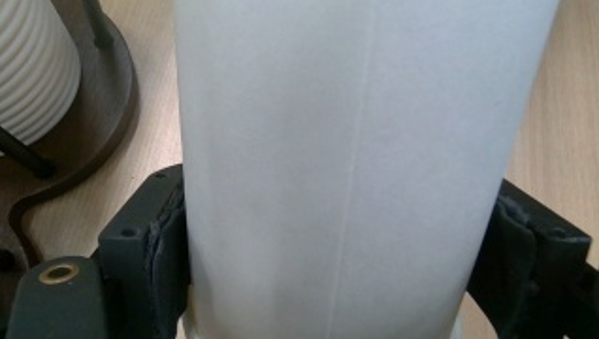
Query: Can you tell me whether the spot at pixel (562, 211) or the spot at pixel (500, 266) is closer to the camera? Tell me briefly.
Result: The spot at pixel (500, 266) sits closer.
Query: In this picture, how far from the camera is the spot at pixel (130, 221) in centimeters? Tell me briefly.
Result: That's 7.1 centimetres.
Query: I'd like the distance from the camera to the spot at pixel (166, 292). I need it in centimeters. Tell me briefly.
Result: Roughly 7.3 centimetres from the viewpoint.
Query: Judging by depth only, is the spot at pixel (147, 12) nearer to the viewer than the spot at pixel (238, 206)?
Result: no
